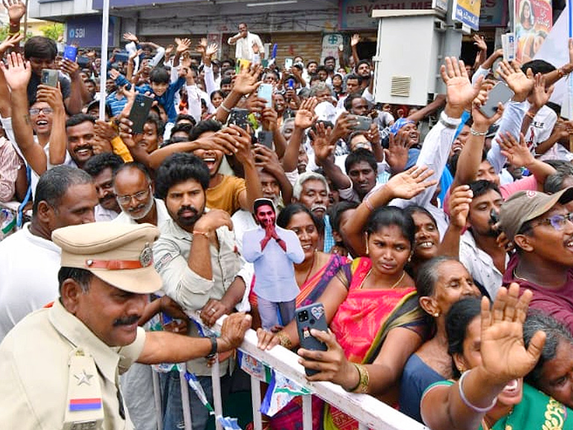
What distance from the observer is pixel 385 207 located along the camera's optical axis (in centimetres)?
254

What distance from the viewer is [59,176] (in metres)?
2.29

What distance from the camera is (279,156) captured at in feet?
13.6

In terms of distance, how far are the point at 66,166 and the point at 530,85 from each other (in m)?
3.04

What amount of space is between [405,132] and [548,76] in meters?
1.34

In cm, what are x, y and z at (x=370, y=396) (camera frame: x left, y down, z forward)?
(-24, 53, 168)

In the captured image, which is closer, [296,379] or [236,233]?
[296,379]

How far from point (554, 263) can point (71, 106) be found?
4292 mm

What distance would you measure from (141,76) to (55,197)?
6913mm

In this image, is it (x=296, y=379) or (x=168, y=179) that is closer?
(x=296, y=379)

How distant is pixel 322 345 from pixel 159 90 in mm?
5013

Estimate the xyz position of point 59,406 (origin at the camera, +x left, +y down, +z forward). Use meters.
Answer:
(0.55, 0.46, 1.35)

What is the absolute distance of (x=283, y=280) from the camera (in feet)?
6.86

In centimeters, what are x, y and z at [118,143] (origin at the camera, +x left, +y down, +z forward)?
(111, -47, 360)

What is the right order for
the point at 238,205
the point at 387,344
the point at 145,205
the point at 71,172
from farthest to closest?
the point at 238,205 > the point at 145,205 > the point at 71,172 > the point at 387,344

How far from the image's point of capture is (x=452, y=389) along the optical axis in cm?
145

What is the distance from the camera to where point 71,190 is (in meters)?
2.27

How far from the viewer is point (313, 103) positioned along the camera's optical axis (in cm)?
387

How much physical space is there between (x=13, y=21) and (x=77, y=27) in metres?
21.4

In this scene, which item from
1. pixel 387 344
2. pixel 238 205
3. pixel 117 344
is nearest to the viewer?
pixel 117 344

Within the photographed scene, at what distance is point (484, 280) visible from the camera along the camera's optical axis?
8.74ft

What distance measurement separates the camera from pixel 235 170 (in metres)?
3.62

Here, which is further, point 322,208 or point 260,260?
point 322,208
